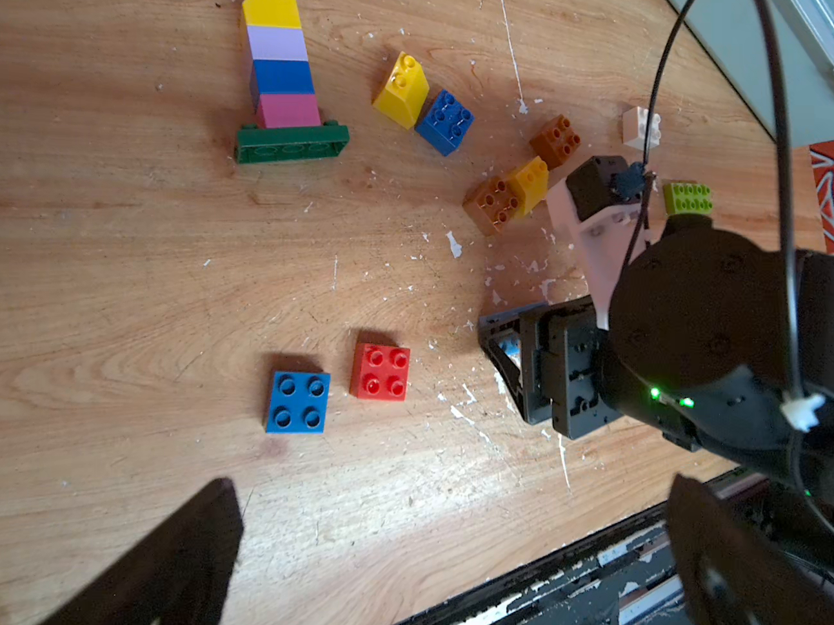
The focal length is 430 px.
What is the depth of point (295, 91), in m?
0.261
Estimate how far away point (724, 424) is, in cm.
15.8
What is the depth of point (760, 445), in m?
0.153
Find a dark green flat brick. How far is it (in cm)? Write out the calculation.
Pixel: (291, 145)
Opposite edges: (237, 146), (349, 139)
Span in the image = √((349 - 237)² + (146 - 139)²) = 112 px
Actual span ≈ 6.4 cm
Distance = focal length × actual span / span in the image = 430 × 6.4 / 112 = 24.6 cm
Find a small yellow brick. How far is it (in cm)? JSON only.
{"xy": [531, 183], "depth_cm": 33.8}
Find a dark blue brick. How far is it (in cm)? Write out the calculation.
Pixel: (445, 120)
Opposite edges: (431, 145), (460, 104)
Span in the image = √((460 - 431)² + (145 - 104)²) = 50 px
Actual span ≈ 3.6 cm
Distance = focal length × actual span / span in the image = 430 × 3.6 / 50 = 31.0 cm
